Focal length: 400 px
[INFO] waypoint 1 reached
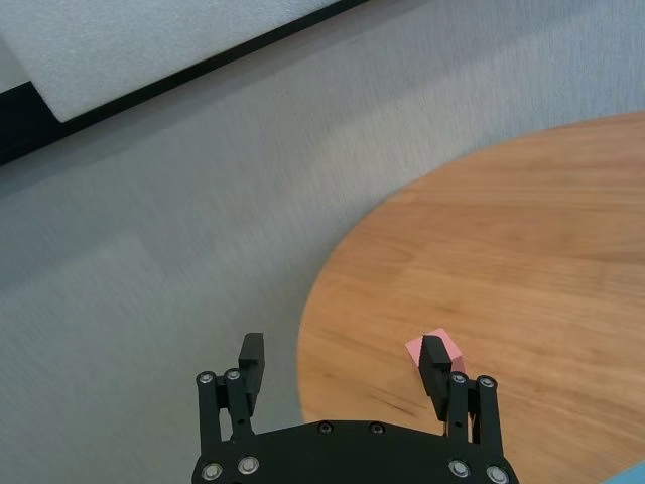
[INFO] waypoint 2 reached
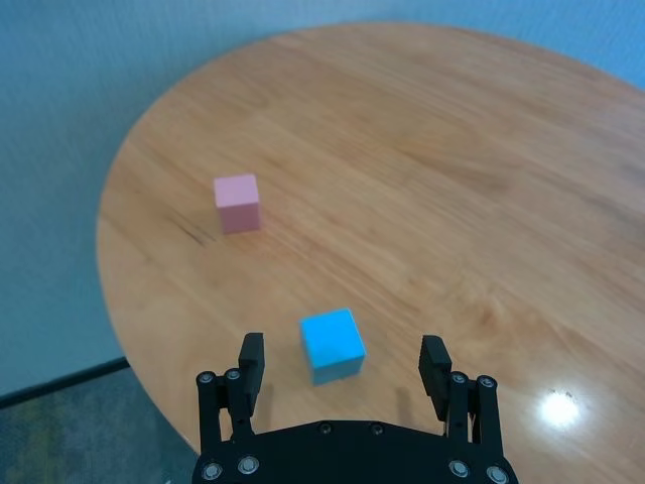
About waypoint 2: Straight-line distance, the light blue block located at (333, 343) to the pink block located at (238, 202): 12.4 centimeters.
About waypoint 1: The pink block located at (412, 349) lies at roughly 28.5 centimeters from the camera.
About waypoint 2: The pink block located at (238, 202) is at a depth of 28.1 centimeters.
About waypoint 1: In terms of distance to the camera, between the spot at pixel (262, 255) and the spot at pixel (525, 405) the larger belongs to the spot at pixel (262, 255).
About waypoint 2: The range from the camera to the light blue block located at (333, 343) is 21.7 centimeters.
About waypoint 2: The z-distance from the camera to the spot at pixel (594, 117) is 41.9 centimeters.
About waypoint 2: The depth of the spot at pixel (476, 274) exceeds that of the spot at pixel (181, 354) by 4.7 centimeters.
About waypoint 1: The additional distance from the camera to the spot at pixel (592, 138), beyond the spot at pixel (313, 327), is 9.5 centimeters.
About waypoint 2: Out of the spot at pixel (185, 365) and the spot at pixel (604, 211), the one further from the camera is the spot at pixel (604, 211).
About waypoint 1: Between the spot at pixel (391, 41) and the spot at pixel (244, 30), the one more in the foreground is the spot at pixel (244, 30).
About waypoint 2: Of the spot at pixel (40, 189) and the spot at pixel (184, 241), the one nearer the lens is the spot at pixel (184, 241).
